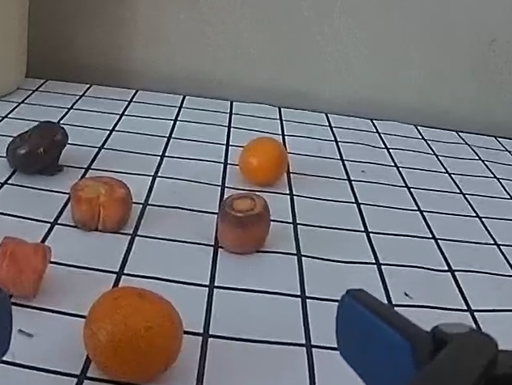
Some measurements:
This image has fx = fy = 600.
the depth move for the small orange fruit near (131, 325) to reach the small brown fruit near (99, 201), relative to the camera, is farther
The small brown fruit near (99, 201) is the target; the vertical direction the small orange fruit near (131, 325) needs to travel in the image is up.
